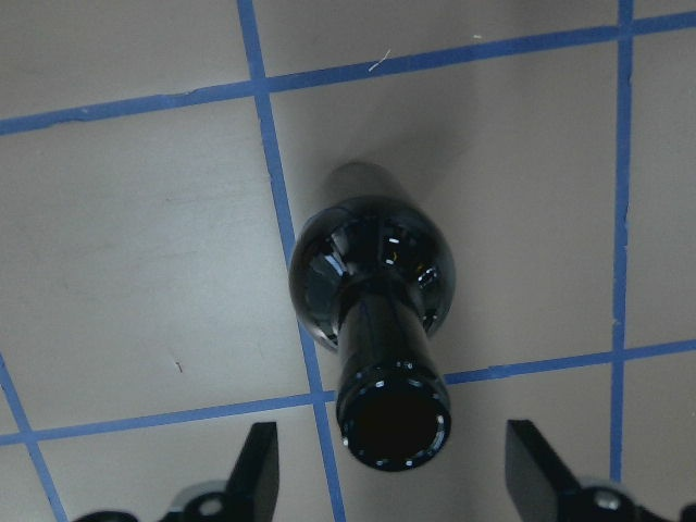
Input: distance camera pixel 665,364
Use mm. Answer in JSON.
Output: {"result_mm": 399}
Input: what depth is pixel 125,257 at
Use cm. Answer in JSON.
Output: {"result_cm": 36.4}
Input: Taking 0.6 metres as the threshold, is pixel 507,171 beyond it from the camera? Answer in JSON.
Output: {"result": false}
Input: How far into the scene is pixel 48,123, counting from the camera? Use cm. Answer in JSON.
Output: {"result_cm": 33.5}
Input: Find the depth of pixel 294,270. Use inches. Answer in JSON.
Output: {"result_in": 8.4}
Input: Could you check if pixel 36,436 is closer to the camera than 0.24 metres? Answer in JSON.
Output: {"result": false}
